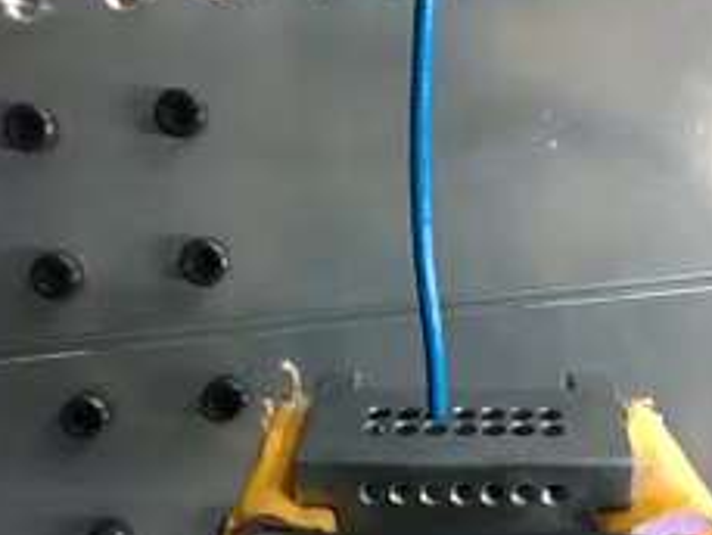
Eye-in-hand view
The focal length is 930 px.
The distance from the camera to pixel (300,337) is 20 centimetres.
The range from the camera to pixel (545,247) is 20 centimetres.
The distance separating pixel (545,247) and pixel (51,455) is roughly 12 centimetres.
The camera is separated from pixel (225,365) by 20 centimetres.
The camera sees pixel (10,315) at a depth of 21 centimetres.
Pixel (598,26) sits 19 centimetres from the camera.
